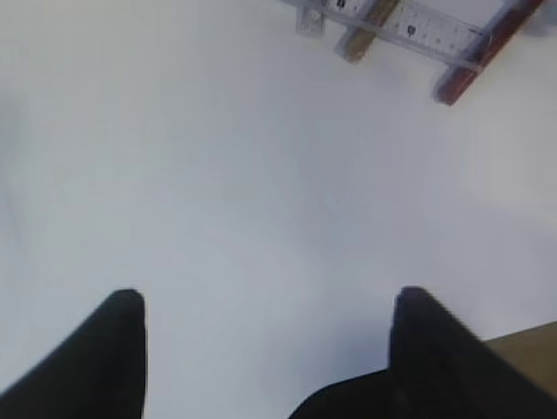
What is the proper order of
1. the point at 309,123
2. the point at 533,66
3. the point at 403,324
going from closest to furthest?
the point at 403,324
the point at 309,123
the point at 533,66

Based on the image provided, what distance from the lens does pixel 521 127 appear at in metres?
0.456

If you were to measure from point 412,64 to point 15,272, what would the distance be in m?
0.282

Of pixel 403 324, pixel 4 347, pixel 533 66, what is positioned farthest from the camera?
pixel 533 66

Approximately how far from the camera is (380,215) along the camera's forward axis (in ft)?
1.412

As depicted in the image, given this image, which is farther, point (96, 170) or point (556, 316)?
point (556, 316)

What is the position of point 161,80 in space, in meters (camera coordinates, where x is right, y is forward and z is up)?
(-0.072, 0.399, 0.080)

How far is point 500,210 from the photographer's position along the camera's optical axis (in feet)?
1.477

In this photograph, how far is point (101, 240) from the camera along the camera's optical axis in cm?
38.9

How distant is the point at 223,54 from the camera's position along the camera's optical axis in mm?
409

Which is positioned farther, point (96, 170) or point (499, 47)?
point (499, 47)

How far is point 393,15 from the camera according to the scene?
0.429 meters

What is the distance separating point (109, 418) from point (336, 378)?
1.108ft

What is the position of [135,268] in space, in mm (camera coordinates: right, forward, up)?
(-86, 393, -35)

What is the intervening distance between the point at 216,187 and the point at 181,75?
0.073m

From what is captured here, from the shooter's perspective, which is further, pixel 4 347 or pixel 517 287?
pixel 517 287

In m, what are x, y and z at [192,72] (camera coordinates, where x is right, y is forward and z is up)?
(-0.054, 0.404, 0.085)

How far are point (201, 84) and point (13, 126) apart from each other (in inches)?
4.49

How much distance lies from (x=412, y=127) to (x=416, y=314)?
344 millimetres

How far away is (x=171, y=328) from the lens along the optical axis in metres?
0.397

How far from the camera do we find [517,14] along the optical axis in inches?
17.66

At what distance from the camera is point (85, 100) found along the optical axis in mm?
388

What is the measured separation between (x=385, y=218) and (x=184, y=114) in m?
0.146
